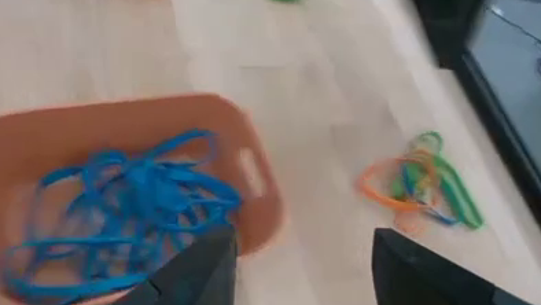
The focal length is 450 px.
Need depth of point <382, 3> from the camera. (Unit: mm)
514 mm.

Need depth of point <525, 4> from the camera. (Unit: mm)
2764 mm.

Need depth of point <375, 183> from the camera. (Unit: mm)
367 mm.

Need depth of point <309, 28> from the camera. (Unit: mm)
442 mm.

Need depth of point <273, 122> from the camera. (Unit: mm)
362 mm.

Need depth of point <202, 89> from the camera. (Unit: mm)
352 mm.

Does point <393, 39> sit beyond the 1100 mm mark from the camera?
Nope.

